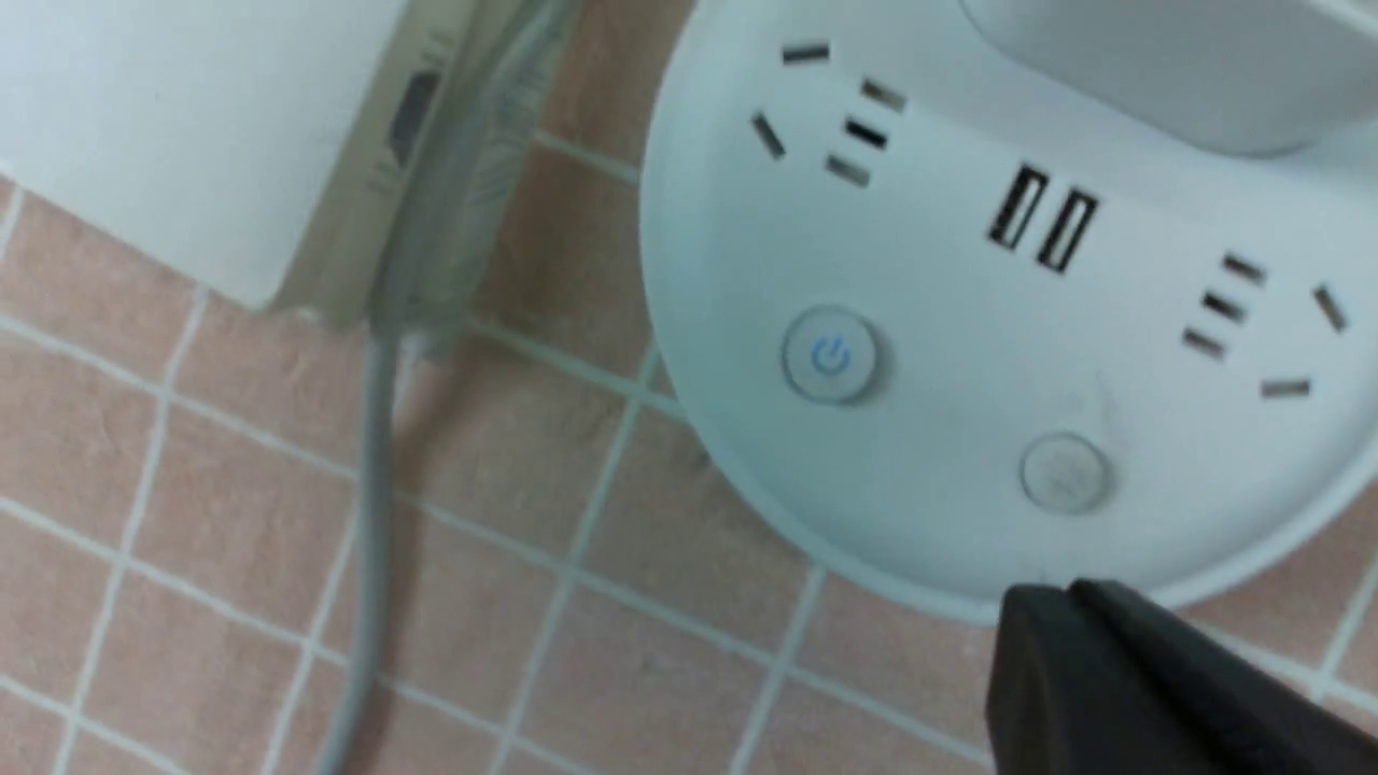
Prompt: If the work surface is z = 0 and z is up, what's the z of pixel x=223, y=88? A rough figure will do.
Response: roughly 4 cm

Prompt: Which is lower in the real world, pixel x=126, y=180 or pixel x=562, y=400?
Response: pixel x=562, y=400

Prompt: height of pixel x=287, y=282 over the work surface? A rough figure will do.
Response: roughly 4 cm

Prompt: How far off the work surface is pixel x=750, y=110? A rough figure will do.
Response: roughly 3 cm

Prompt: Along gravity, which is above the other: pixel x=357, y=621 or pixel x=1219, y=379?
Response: pixel x=1219, y=379

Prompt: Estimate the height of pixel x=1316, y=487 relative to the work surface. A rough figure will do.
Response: roughly 3 cm

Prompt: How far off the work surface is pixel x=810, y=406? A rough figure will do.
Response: roughly 3 cm

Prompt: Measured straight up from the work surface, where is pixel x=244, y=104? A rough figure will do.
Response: roughly 4 cm

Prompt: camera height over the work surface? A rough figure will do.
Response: roughly 19 cm

